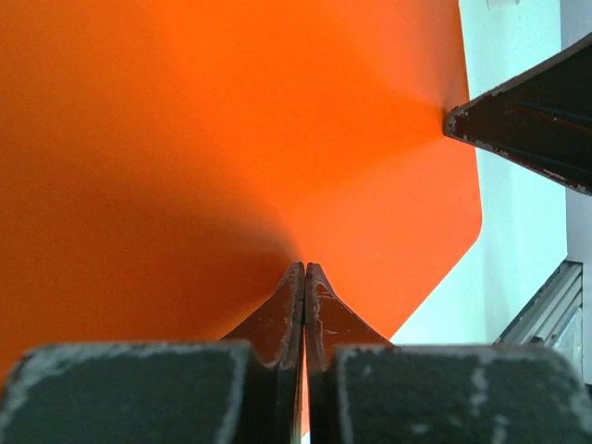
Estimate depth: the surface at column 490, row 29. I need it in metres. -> 0.384 m
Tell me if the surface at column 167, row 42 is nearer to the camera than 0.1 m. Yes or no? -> No
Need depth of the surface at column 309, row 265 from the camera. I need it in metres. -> 0.140 m
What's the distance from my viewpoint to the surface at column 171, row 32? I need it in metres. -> 0.134 m
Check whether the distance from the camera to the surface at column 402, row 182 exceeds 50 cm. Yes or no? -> No
